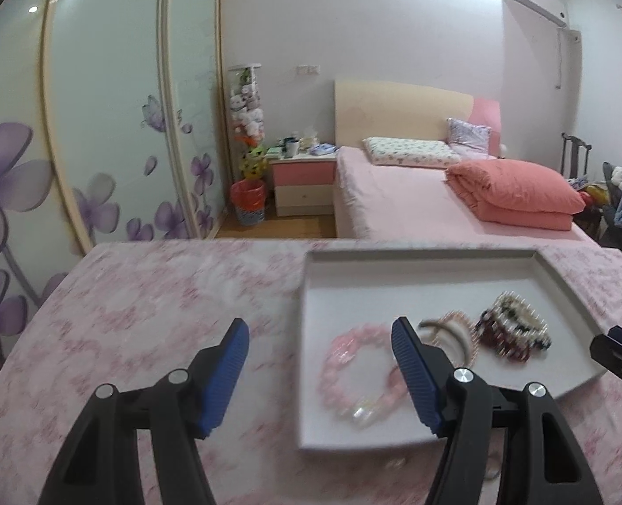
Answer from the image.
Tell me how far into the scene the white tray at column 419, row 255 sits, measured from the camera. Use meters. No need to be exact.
0.30 m
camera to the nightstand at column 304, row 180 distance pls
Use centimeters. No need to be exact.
188 cm
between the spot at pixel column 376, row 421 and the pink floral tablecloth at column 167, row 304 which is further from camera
the pink floral tablecloth at column 167, row 304
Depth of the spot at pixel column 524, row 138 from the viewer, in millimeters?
1865 mm
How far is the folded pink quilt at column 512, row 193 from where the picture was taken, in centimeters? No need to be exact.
93 cm
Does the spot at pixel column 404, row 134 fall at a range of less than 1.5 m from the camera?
no
